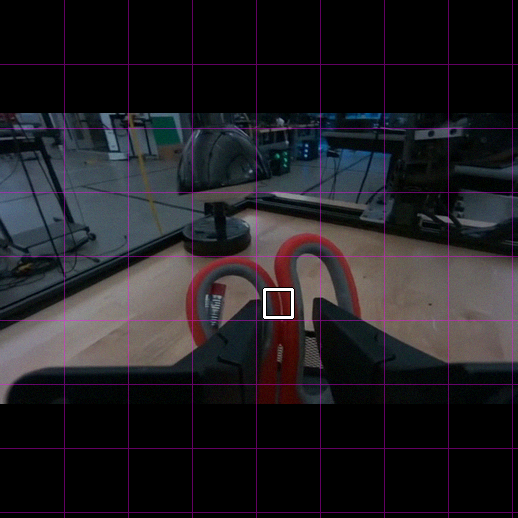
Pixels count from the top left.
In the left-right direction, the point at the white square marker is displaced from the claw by 0.1 inches left.
